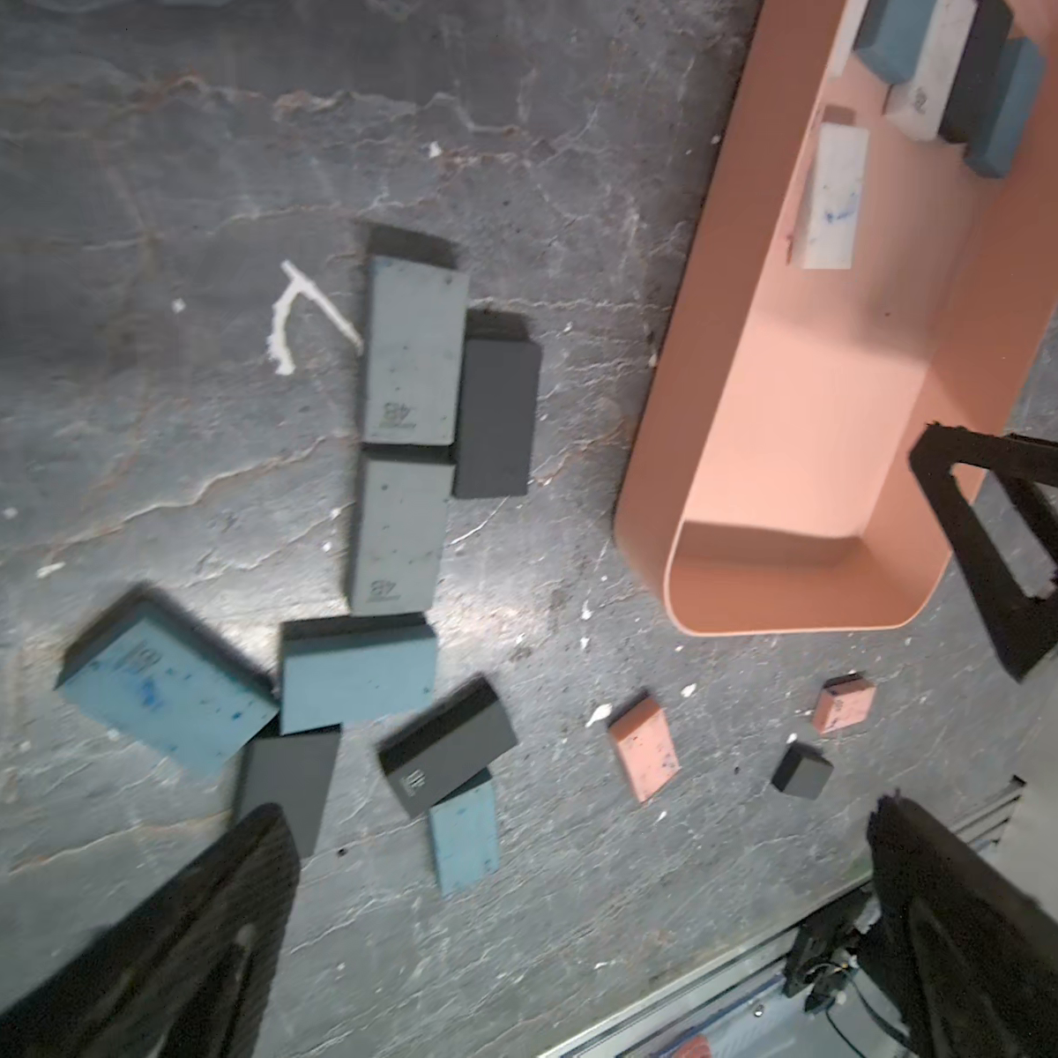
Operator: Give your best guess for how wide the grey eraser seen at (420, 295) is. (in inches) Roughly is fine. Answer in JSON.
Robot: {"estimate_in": 1}
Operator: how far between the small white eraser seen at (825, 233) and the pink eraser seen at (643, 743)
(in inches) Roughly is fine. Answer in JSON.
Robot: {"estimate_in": 8}
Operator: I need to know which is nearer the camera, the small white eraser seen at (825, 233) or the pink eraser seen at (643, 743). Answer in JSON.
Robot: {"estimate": "small white eraser"}
